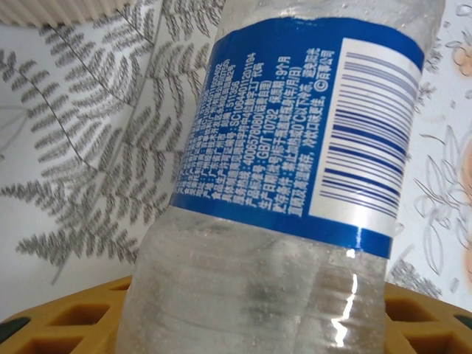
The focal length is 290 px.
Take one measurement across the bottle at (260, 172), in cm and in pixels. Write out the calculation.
Real size ≈ 4.7 cm
Edge pixels: (183, 159), (399, 198)
Apparent size = √((399 − 183)² + (198 − 159)²) = 219 px
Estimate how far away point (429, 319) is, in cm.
6.2
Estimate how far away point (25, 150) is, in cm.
9.6
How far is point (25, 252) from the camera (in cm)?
9.5
